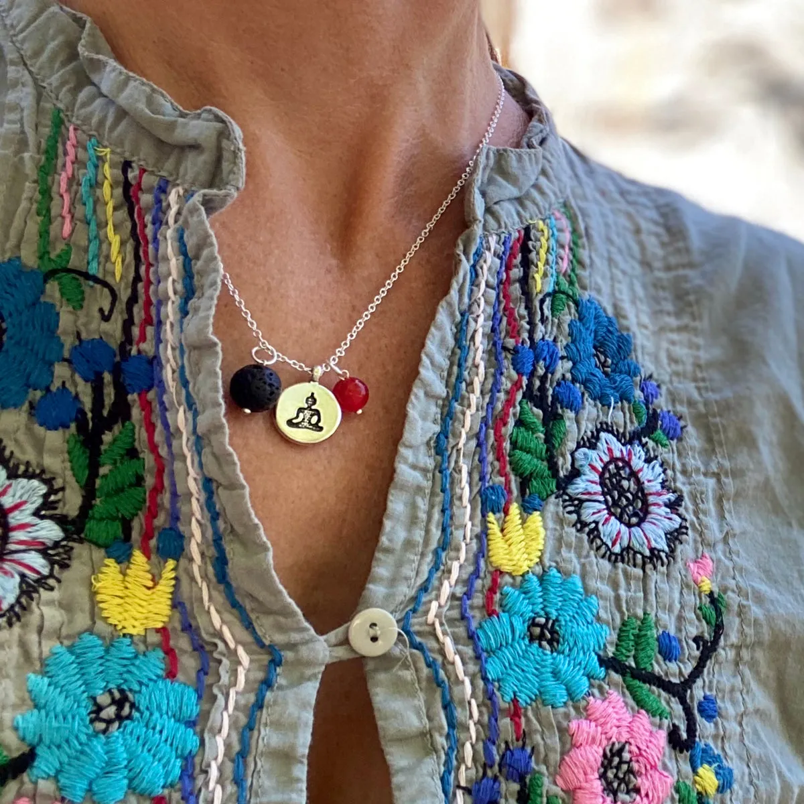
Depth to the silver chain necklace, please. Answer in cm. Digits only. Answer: 29.7
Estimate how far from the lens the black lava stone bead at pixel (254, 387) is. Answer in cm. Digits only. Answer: 29.6
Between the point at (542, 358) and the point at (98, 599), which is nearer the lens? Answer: point at (98, 599)
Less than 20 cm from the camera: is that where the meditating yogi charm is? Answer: No.
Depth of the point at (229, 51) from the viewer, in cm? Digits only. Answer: 31.6
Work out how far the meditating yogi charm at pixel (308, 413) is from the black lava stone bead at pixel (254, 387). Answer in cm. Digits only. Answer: 1.5
